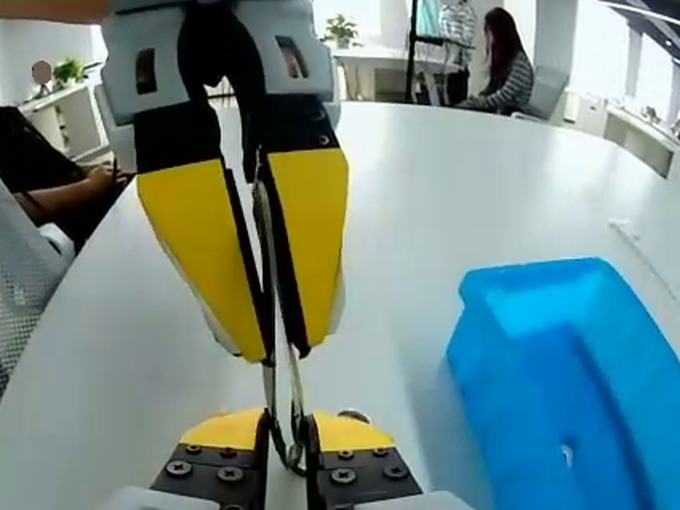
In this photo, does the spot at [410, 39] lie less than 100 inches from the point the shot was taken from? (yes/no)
yes
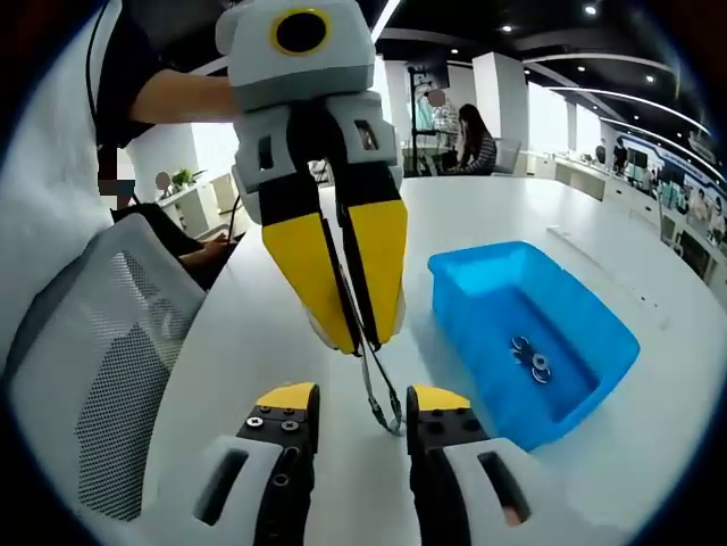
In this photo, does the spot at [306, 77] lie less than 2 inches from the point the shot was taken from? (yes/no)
no
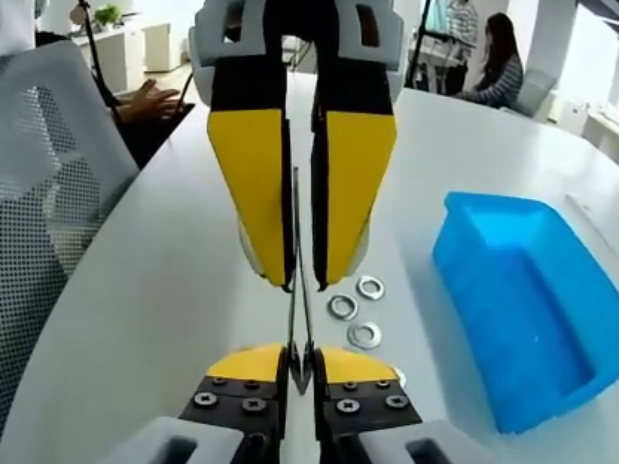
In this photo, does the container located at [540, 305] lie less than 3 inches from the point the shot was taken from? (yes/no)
no
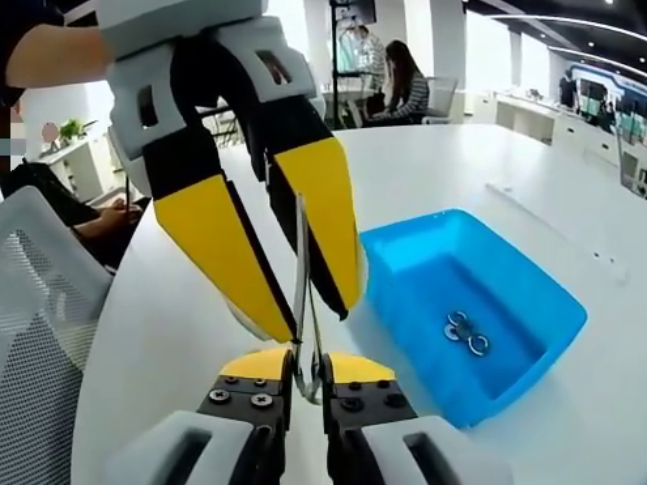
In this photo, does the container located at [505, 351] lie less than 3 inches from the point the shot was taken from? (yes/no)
no
